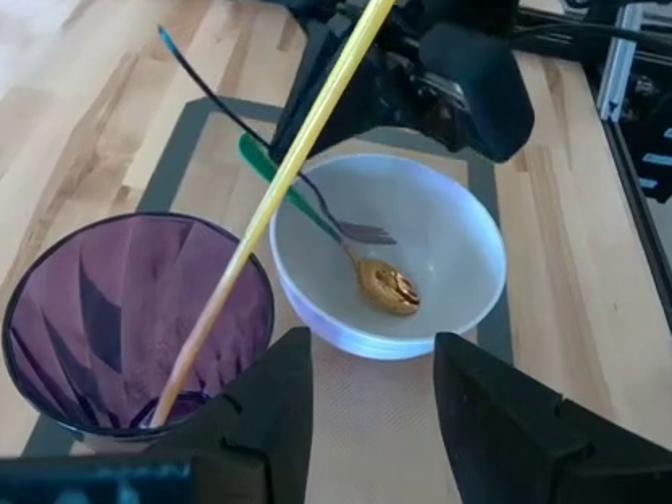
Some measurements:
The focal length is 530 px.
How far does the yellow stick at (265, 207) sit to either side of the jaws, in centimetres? left: 3.5 centimetres
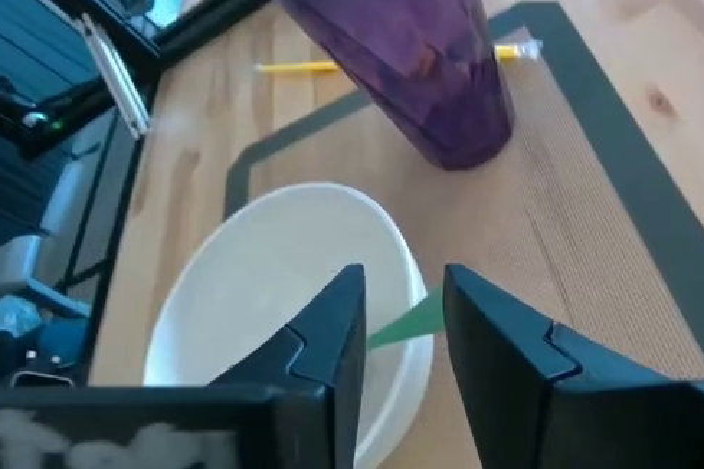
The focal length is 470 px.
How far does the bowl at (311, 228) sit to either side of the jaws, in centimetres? left: 4.2 centimetres
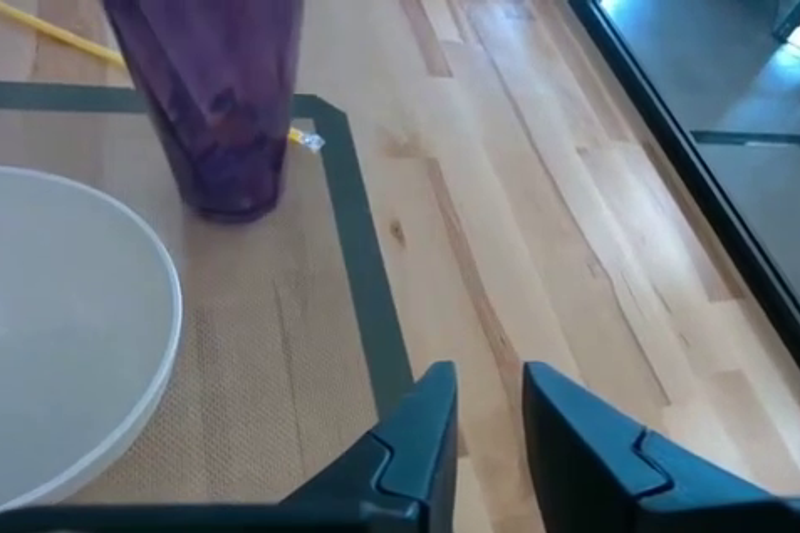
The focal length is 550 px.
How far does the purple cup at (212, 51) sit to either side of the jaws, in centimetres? left: 10.9 centimetres
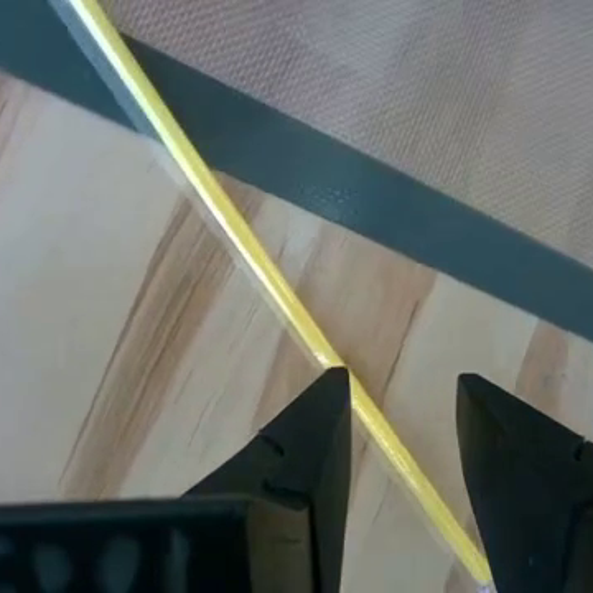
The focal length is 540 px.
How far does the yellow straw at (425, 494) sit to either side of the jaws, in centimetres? right: 1.3 centimetres
